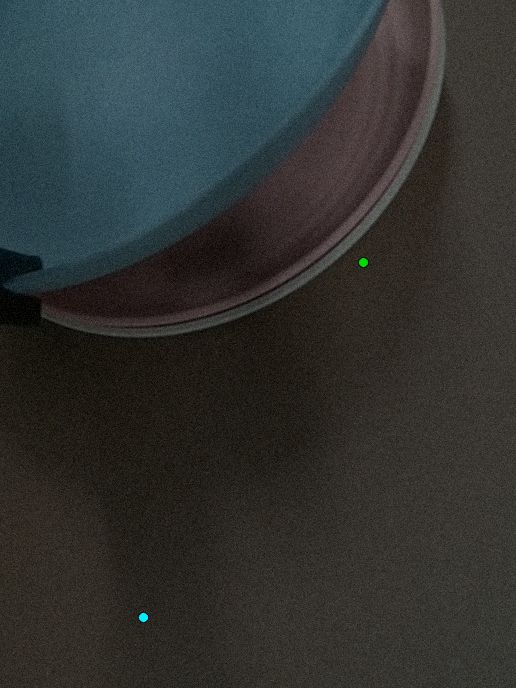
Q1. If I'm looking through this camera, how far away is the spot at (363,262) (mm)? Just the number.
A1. 212

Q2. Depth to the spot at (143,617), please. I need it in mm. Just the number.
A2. 204

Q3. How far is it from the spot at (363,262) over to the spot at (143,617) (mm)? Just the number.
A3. 144

